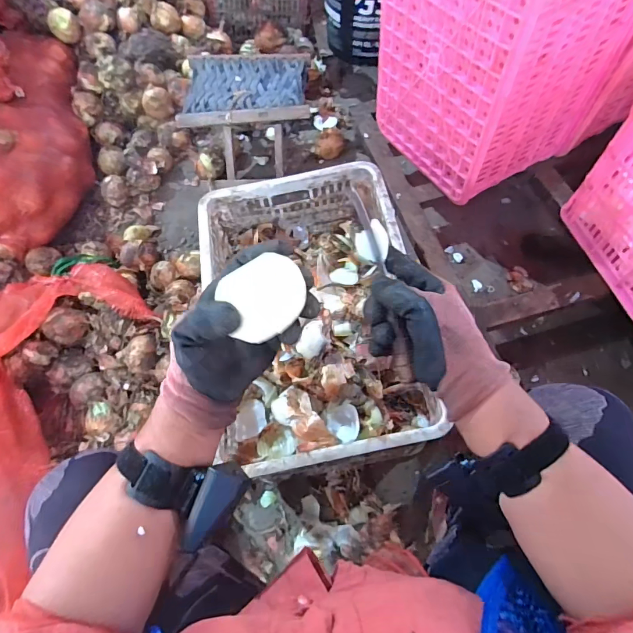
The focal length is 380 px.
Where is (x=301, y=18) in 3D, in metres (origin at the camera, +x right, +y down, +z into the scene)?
(-0.047, -0.951, 1.226)

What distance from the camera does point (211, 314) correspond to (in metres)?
0.276

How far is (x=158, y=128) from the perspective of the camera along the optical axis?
3.680 feet

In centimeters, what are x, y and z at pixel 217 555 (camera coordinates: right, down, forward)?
(-11.0, 26.6, 42.8)

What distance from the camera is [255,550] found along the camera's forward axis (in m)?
0.738

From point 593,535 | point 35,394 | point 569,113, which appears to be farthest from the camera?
point 35,394

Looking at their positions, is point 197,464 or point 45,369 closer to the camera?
point 197,464

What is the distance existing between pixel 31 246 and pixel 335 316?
0.836 meters

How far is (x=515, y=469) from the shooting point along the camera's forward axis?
295mm

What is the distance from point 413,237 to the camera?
2.779 feet

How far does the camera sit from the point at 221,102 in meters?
0.916

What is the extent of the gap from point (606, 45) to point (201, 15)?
1.046m

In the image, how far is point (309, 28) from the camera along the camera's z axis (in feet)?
4.094

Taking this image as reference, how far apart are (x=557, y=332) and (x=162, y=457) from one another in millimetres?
864

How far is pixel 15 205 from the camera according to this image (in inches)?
35.31

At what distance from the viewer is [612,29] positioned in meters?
0.632

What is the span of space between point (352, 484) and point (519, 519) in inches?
19.58

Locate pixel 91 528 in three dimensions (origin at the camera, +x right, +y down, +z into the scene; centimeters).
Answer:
(-17.6, 16.6, 30.0)

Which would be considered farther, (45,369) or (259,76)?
(259,76)

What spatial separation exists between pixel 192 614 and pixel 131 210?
1004 mm

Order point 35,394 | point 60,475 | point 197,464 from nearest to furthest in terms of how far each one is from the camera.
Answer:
point 197,464 < point 60,475 < point 35,394

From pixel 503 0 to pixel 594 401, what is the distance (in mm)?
555

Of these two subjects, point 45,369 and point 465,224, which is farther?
point 465,224
